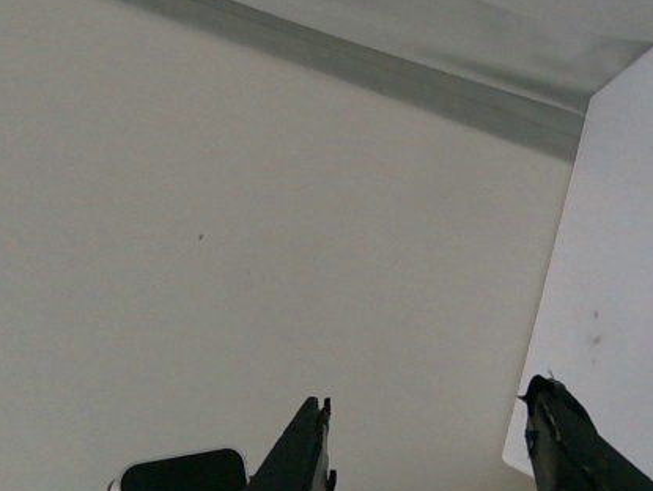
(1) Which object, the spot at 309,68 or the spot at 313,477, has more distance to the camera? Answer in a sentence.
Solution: Of the pair the spot at 309,68 and the spot at 313,477, the one farther out is the spot at 309,68.
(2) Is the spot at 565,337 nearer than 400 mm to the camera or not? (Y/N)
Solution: N
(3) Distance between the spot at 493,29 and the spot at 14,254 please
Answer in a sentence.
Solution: Going straight from the spot at 493,29 to the spot at 14,254 covers 599 mm.
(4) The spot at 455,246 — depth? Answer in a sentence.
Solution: The spot at 455,246 has a depth from the camera of 778 mm.
